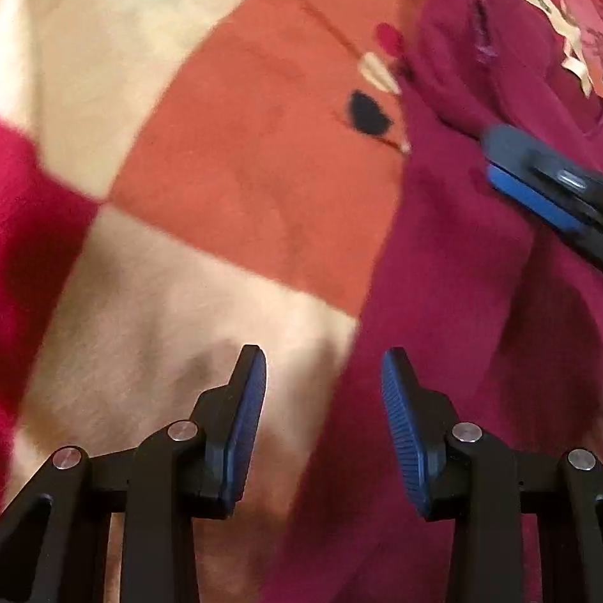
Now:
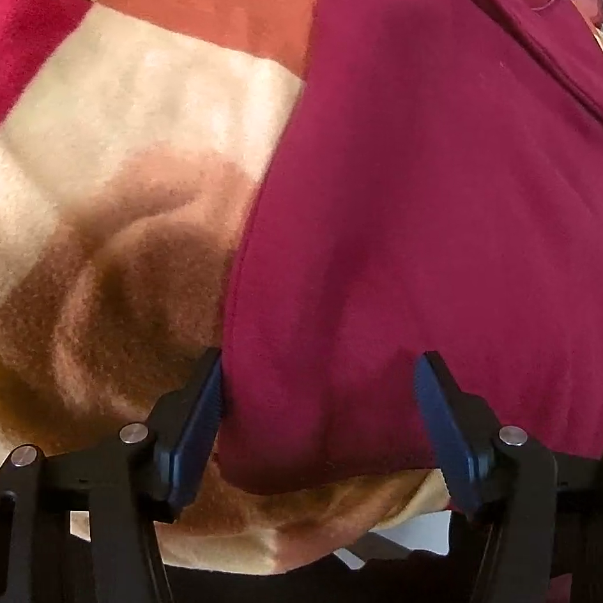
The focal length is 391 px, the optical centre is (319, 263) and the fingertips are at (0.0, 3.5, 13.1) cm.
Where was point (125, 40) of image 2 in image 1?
[143, 268]
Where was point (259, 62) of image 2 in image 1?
[295, 297]
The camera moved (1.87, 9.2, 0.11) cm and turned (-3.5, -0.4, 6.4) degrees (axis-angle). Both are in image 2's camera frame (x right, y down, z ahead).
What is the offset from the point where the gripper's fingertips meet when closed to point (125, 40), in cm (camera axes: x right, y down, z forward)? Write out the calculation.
Match in image 1: (143, 268)
Lens distortion: too large to triangulate
Depth by eye ≈ 12.5 cm
Right of the camera ≈ -7.9 cm
Down from the camera ≈ -9.0 cm
From the fingertips = (right, down, depth) − fingertips = (-7.9, -9.0, 12.5) − (0.0, 3.5, 13.1) = (-7.9, -12.5, -0.6) cm
Is that point where the fingertips would close? no
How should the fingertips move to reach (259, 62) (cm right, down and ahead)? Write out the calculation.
Match in image 1: (295, 297)
Lens distortion: too large to triangulate
Depth by eye ≈ 15.5 cm
Right of the camera ≈ -2.7 cm
Down from the camera ≈ -8.9 cm
From the fingertips = (right, down, depth) − fingertips = (-2.7, -8.9, 15.5) − (0.0, 3.5, 13.1) = (-2.7, -12.4, 2.4) cm
Is that point where the fingertips would close? no
